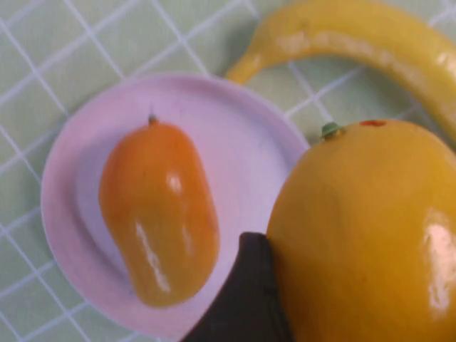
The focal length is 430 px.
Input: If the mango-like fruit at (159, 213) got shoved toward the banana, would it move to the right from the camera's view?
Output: Yes.
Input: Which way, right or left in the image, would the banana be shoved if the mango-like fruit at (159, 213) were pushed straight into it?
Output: Right.
